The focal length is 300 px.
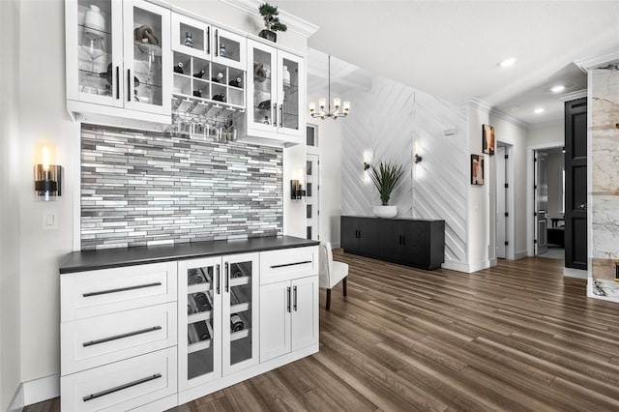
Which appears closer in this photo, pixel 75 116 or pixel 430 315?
pixel 75 116

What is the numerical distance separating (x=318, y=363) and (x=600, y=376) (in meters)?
1.93

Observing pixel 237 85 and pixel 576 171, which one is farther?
pixel 576 171

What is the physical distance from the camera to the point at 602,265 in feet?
12.6

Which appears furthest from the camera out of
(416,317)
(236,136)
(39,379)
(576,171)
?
(576,171)

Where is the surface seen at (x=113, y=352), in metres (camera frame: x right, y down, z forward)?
(-1.04, 0.78, 1.61)

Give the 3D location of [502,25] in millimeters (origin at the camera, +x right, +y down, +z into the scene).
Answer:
(1908, -1783, 2998)

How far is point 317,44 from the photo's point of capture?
3.39m

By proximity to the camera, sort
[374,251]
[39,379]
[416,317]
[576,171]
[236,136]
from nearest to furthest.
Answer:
1. [39,379]
2. [236,136]
3. [416,317]
4. [576,171]
5. [374,251]

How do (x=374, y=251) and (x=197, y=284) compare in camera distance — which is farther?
(x=374, y=251)

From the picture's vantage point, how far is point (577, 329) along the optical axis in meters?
2.87

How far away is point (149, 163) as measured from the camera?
7.32ft

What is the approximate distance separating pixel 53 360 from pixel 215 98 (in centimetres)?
199

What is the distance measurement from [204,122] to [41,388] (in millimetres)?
2004

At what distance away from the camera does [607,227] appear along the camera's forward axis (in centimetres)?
379

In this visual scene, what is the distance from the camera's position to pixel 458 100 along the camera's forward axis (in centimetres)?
518

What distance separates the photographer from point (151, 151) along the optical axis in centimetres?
224

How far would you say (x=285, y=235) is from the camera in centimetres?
287

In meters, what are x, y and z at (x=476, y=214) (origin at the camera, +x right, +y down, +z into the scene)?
(2.94, 0.14, 5.35)

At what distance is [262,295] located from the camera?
211 cm

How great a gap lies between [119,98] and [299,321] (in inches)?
75.8

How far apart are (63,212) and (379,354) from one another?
242 cm

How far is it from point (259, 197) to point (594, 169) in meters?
4.23
